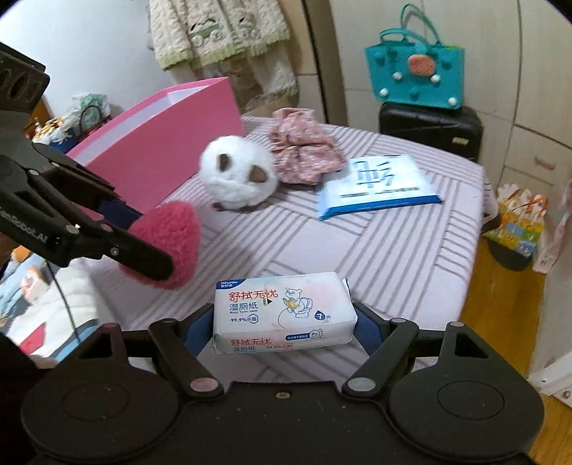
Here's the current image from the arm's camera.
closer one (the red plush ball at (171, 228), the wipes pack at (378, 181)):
the red plush ball
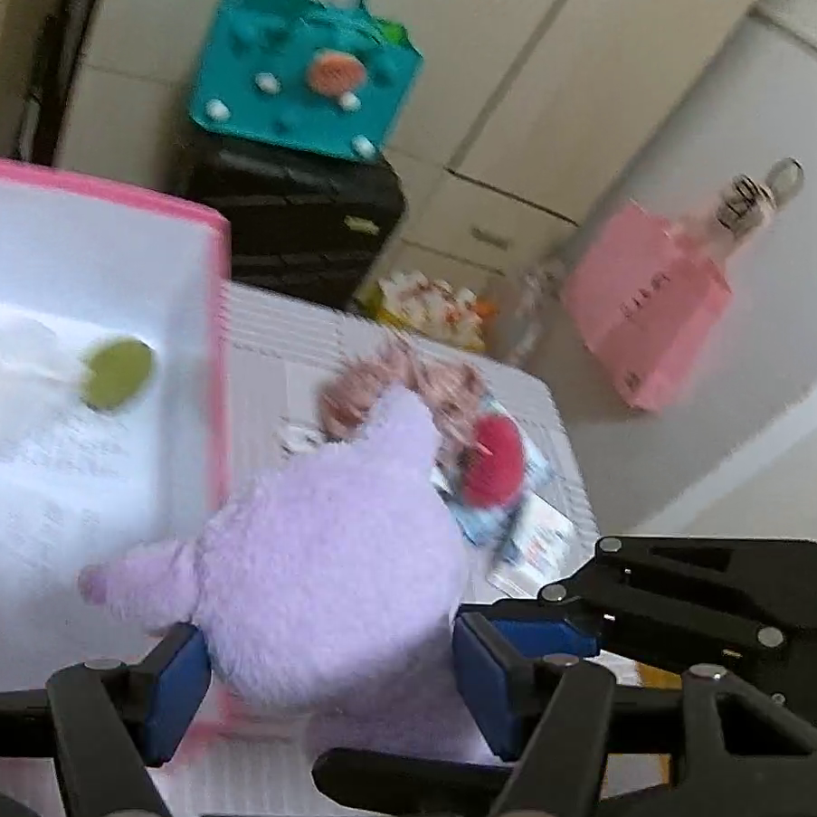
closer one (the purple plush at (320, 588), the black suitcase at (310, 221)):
the purple plush
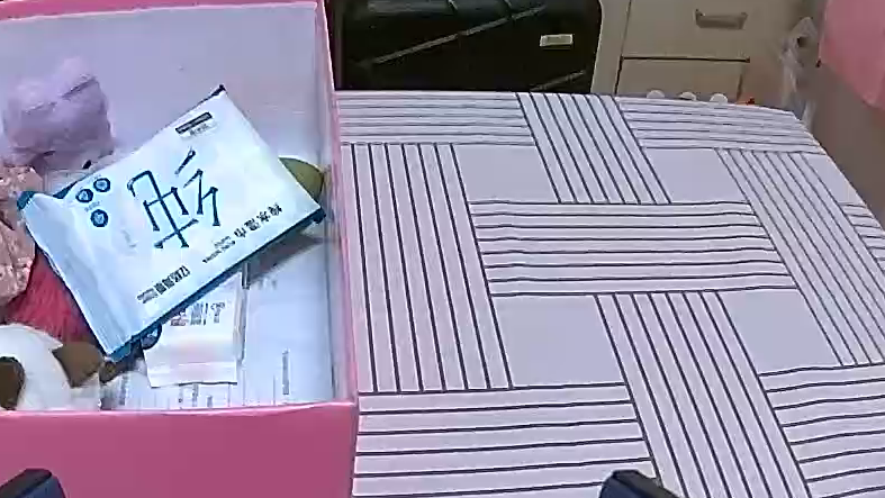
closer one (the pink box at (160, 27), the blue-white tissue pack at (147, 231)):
the blue-white tissue pack
